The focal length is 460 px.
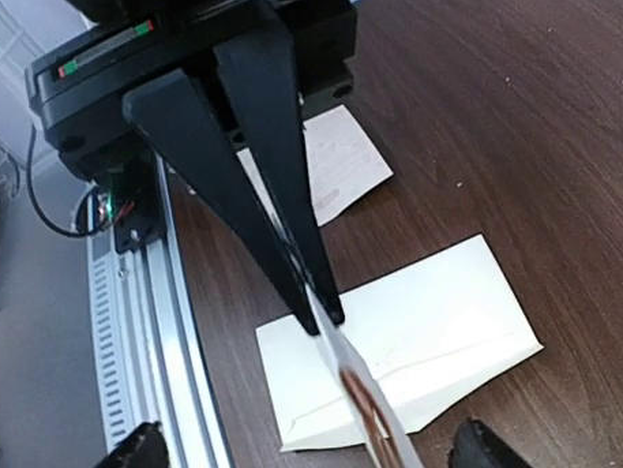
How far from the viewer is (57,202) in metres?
0.611

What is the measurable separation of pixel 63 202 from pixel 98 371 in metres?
0.287

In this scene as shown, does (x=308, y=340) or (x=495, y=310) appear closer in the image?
(x=495, y=310)

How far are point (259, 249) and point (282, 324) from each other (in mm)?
306

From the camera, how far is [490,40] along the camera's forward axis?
0.503 metres

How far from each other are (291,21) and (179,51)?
4.4 cm

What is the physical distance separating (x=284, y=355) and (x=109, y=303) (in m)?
0.223

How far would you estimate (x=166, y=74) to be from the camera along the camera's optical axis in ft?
0.350

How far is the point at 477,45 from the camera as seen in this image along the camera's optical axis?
0.505 metres

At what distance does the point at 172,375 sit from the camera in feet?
1.371

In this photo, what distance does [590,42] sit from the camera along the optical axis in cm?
45.3

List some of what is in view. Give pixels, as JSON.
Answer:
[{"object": "letter", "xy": [385, 431]}]

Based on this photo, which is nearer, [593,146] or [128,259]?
[593,146]

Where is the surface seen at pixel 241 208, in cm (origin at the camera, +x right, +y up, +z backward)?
(-1.7, 0.6, -11.2)

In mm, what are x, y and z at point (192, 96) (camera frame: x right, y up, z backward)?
(-29, 33, -107)

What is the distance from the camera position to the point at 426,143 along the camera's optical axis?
0.458 meters

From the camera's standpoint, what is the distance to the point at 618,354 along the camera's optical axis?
301 mm
